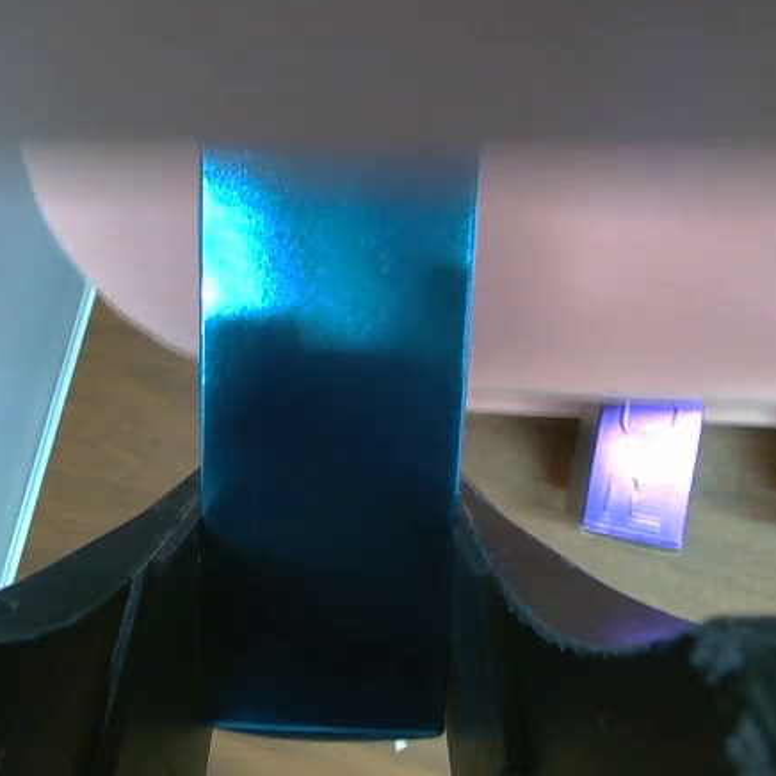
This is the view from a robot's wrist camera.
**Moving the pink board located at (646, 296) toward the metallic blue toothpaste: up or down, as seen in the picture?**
down

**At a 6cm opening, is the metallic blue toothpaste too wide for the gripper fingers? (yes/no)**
no

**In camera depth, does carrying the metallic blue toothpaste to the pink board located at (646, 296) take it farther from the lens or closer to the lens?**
farther

